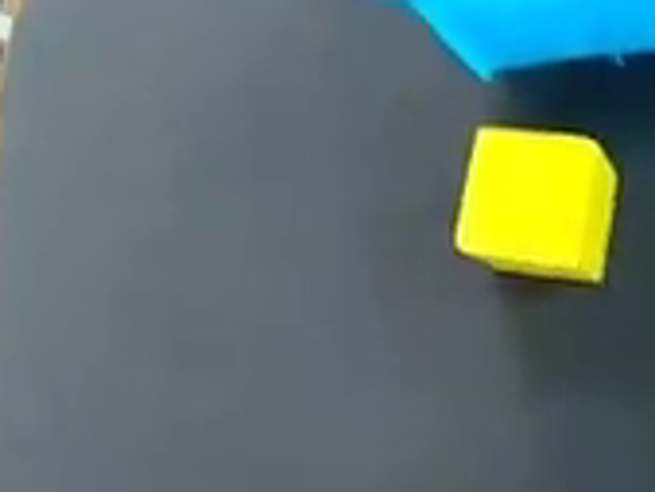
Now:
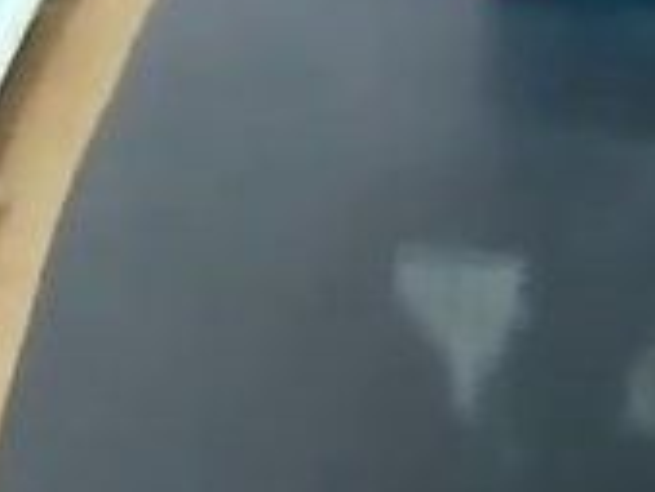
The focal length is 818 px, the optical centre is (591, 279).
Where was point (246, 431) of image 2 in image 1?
out of view
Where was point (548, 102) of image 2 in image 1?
out of view
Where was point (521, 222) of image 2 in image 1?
out of view
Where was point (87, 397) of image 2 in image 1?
out of view
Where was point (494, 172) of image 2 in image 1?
out of view
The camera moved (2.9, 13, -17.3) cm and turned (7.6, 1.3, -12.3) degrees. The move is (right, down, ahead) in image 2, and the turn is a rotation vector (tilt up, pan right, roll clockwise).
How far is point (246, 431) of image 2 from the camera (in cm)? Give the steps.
Match in image 1: out of view, so can't triangulate
Depth ~ 34.3 cm
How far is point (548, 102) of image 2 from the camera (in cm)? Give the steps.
Match in image 1: out of view, so can't triangulate
Depth ~ 37.6 cm
